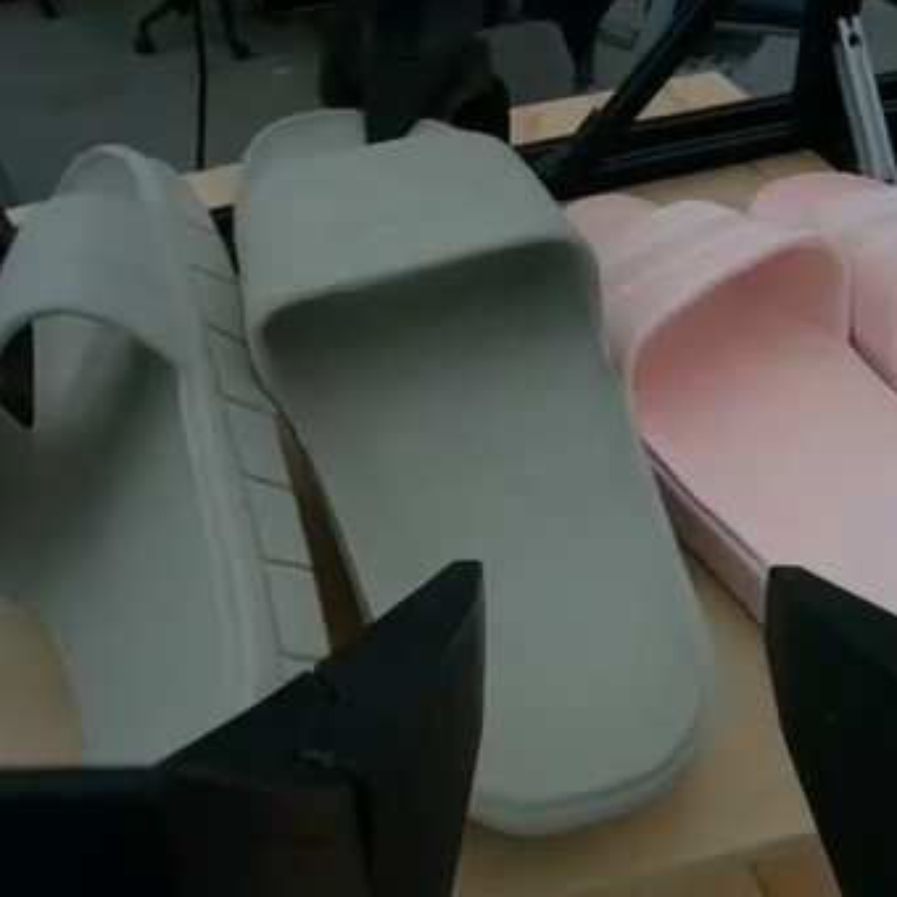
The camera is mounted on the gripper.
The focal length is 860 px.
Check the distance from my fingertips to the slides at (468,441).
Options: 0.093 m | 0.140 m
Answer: 0.140 m
